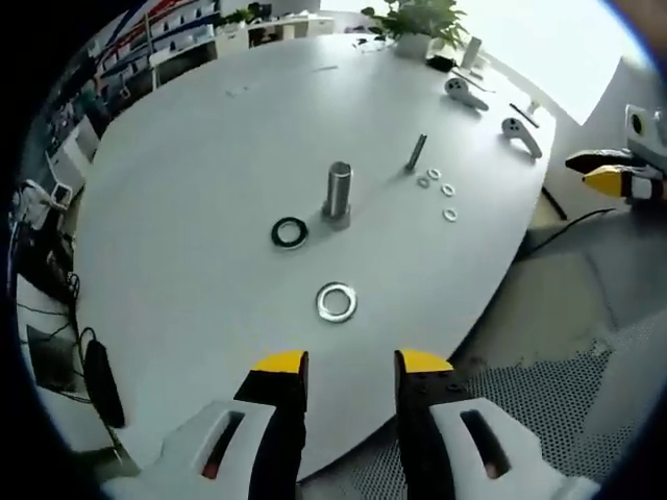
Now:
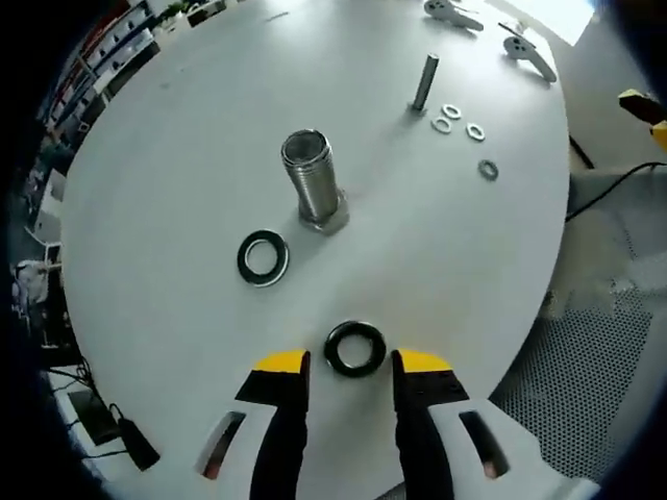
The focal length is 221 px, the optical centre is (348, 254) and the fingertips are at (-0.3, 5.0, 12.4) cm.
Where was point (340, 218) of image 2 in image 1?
[344, 222]
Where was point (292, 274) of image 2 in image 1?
[307, 247]
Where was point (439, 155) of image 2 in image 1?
[416, 200]
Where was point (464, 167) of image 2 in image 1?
[433, 210]
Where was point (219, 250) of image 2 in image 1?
[259, 221]
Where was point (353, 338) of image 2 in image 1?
[336, 294]
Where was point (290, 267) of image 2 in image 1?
[307, 243]
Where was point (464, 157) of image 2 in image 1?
[434, 205]
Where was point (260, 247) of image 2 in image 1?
[290, 226]
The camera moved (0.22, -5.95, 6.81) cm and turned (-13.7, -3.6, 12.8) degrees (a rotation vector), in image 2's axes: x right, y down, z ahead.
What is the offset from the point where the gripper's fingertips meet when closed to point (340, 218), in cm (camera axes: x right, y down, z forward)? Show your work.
Match in image 1: (344, 222)
Lens distortion: small
Corrected for the turn = (344, 222) rotated by (13.7, 3.6, -12.8) degrees = (344, 166)
Disparity in y = 166 - 218 = -52 px
Pixels from centre = 166 - 254 = -88 px
Depth = (focal length × move down - pixels from centre × move ahead) / disparity = (221 × (-5.95) - (-88) × 6.81) / (-52) = (-1314.95 - (-599.28)) / (-52) = -715.67 / (-52) = 13.8 cm
Right of the camera = (x - centre x) × depth / focal length = (340 - 348) × 13.8 / 221 = -0.5 cm
Down from the camera = (y - centre y) × depth / focal length = (218 - 254) × 13.8 / 221 = -2.2 cm
From the fingertips = (right, down, depth) - fingertips = (-0.5, -2.2, 13.8) - (-0.3, 5.0, 12.4) = (-0.2, -7.2, 1.4) cm
Is that point where the fingertips would close? no
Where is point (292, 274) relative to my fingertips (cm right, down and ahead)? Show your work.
Match in image 1: (307, 247)
Lens distortion: small
Corrected for the turn = (307, 247) rotated by (13.7, 3.6, -12.8) degrees = (314, 202)
Disparity in y = 202 - 274 = -72 px
Pixels from centre = 202 - 254 = -52 px
Depth = (focal length × move down - pixels from centre × move ahead) / disparity = (221 × (-5.95) - (-52) × 6.81) / (-72) = (-1314.95 - (-354.12)) / (-72) = -960.83 / (-72) = 13.3 cm
Right of the camera = (x - centre x) × depth / focal length = (292 - 348) × 13.3 / 221 = -3.4 cm
Down from the camera = (y - centre y) × depth / focal length = (274 - 254) × 13.3 / 221 = 1.2 cm
From the fingertips = (right, down, depth) - fingertips = (-3.4, 1.2, 13.3) - (-0.3, 5.0, 12.4) = (-3.1, -3.8, 0.9) cm
Is that point where the fingertips would close? no
